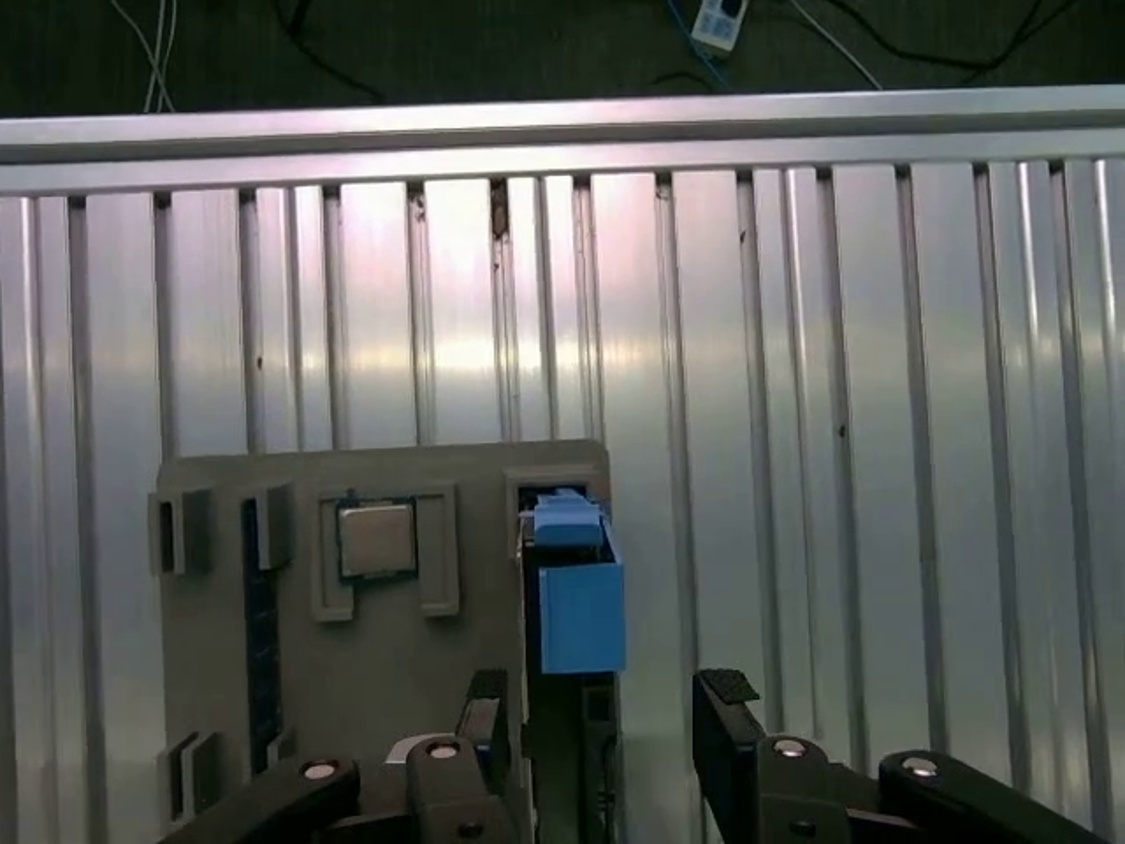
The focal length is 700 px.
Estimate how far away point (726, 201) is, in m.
0.34
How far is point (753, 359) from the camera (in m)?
0.34
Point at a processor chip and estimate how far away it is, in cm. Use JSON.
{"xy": [373, 540], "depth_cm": 30.8}
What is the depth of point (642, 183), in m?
0.34
